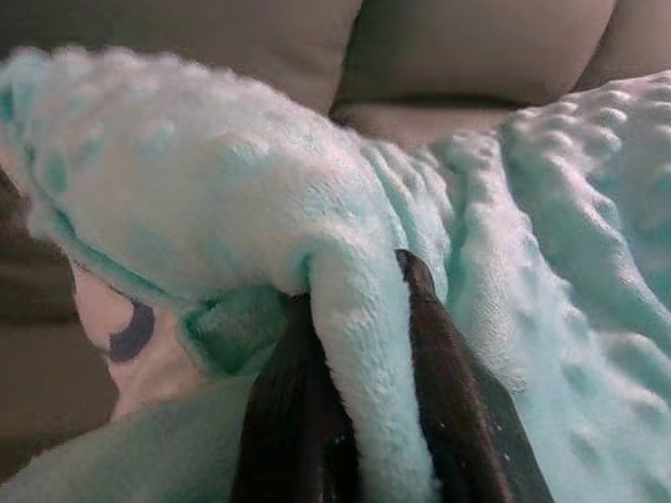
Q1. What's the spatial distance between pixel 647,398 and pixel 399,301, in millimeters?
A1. about 74 millimeters

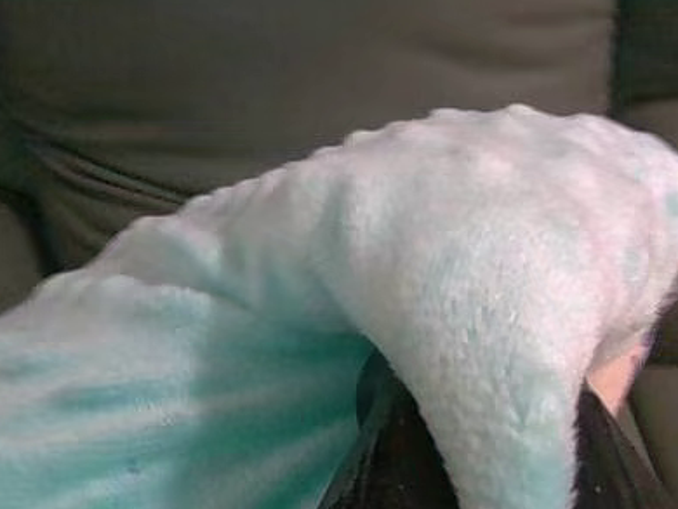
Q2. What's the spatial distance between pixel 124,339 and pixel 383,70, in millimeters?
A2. about 442 millimeters

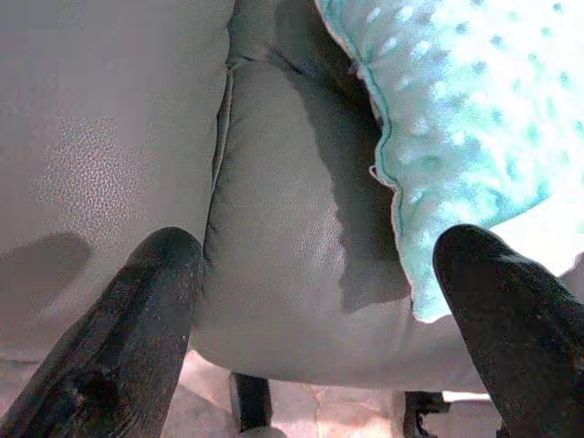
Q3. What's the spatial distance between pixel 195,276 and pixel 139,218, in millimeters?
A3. about 95 millimeters

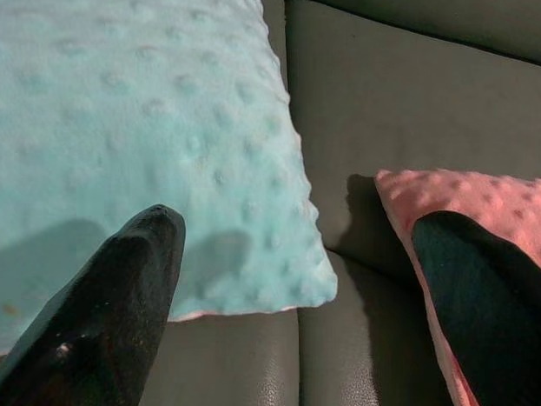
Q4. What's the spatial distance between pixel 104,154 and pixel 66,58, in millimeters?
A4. about 41 millimeters

